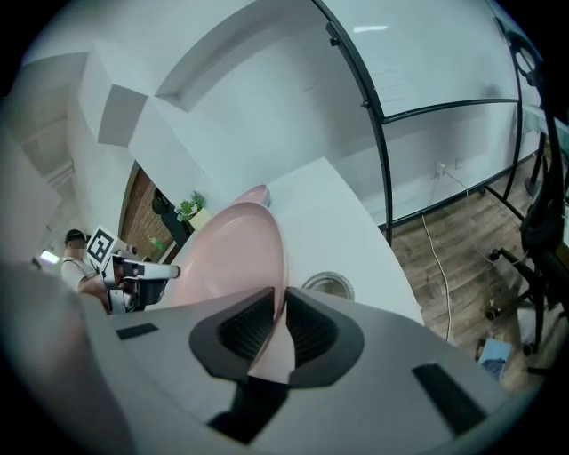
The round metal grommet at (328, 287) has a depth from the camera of 0.153 metres.
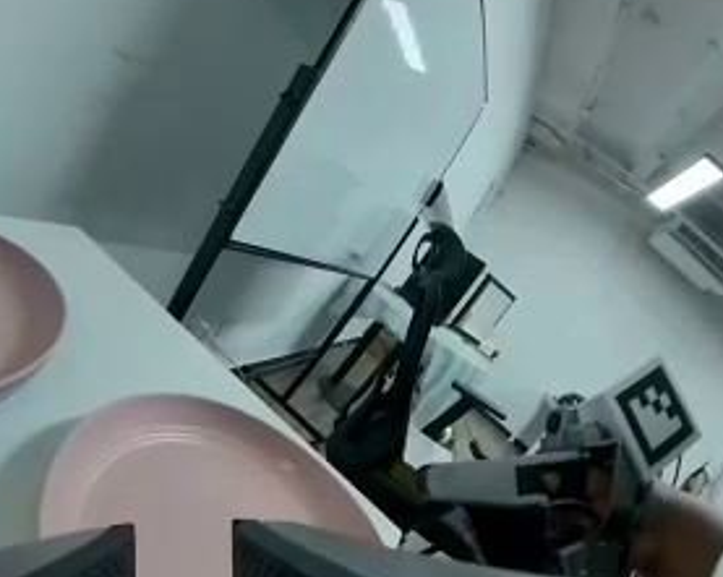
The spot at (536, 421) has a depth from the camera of 4.619 metres.
